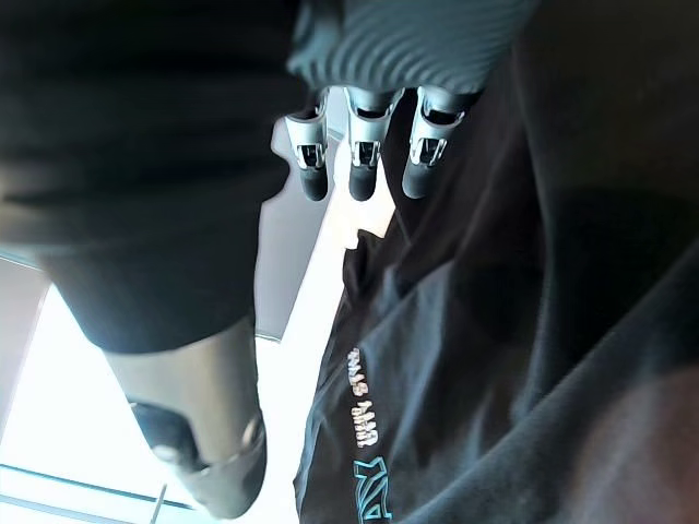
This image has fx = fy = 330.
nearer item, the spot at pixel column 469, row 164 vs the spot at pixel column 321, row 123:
the spot at pixel column 321, row 123
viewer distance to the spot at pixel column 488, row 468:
13 cm
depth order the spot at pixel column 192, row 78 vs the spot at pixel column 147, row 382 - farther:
the spot at pixel column 147, row 382
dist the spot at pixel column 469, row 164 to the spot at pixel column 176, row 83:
20 cm
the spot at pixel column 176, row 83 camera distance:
5 cm
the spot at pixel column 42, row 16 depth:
4 cm
